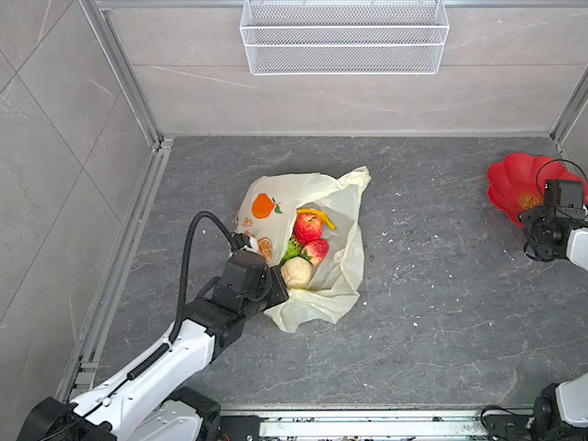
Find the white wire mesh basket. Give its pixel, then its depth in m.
(315, 40), 0.954 m
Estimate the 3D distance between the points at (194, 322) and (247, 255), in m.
0.130
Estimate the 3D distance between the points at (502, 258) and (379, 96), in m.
0.517
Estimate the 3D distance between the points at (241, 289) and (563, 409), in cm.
52.2
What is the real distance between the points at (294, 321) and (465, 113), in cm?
74.7
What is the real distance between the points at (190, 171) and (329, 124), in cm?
41.0
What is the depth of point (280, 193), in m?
0.881
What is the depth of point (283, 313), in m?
0.807
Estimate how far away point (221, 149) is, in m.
1.207
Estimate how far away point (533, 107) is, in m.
1.194
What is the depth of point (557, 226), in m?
0.701
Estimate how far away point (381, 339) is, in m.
0.867
